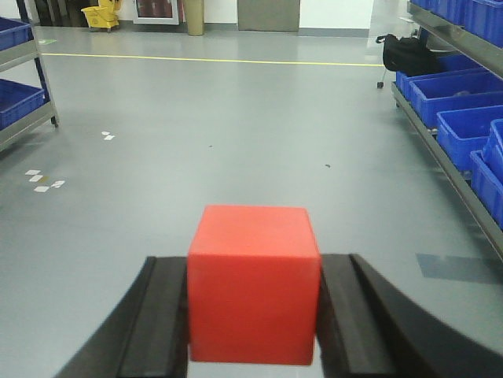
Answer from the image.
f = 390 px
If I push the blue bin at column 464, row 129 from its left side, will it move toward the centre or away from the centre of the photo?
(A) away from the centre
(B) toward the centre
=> (A) away from the centre
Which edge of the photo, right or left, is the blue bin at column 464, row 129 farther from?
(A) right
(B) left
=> (B) left
